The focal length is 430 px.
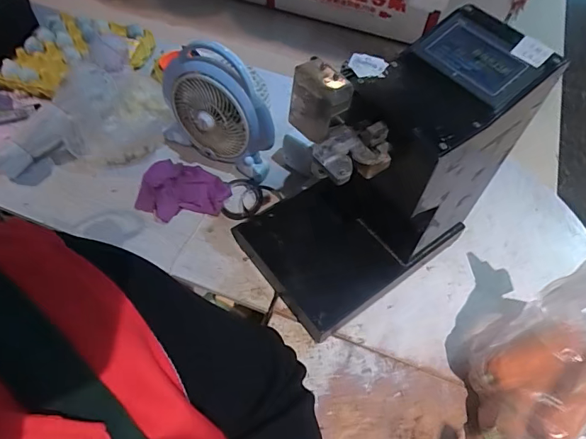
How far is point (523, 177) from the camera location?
937mm

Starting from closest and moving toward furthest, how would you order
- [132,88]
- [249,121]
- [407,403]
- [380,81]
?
[380,81] → [407,403] → [249,121] → [132,88]

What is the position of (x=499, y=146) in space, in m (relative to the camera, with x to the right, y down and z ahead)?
(0.277, -0.098, 0.576)

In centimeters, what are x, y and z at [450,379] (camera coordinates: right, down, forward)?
(25.9, 26.4, 70.6)

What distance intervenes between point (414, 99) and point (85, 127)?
0.669 metres

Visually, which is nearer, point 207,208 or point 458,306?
point 458,306

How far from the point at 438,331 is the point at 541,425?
0.201m

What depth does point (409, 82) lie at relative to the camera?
0.544 m

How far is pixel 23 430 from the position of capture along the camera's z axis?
0.610ft

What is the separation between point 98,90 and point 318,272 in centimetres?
60.6

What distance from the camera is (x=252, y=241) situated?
791 millimetres

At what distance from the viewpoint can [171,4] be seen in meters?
2.518

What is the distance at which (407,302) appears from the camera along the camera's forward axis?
78.3 cm

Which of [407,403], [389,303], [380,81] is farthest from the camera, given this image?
[389,303]

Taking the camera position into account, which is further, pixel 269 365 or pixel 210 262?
pixel 210 262

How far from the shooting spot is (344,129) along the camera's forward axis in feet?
1.741

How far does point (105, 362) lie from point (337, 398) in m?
0.537

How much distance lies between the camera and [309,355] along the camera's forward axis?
0.725 m

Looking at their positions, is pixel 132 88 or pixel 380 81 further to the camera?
pixel 132 88

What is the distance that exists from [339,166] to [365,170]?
39 mm

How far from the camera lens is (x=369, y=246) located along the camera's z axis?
2.538ft

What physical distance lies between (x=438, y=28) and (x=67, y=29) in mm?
1027

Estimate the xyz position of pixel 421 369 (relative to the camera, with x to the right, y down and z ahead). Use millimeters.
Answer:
(214, 251, 716)
